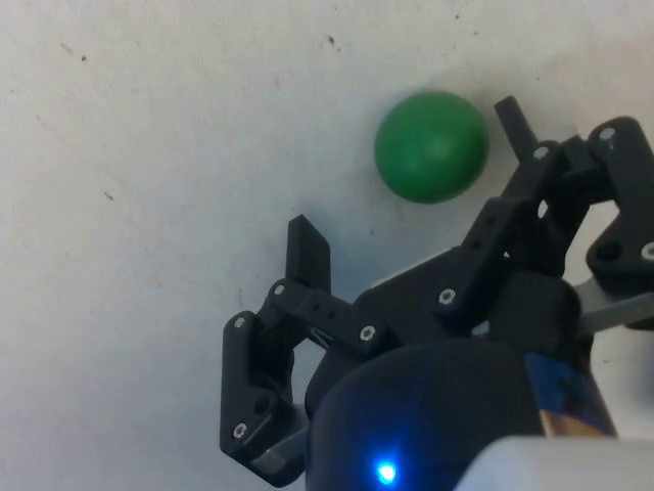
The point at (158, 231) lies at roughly 0.300 meters from the camera.
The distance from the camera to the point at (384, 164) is 0.235 meters.
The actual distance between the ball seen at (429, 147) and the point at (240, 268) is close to 0.131 meters.
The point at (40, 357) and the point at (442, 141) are 0.270 meters apart.
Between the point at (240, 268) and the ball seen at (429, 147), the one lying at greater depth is the point at (240, 268).
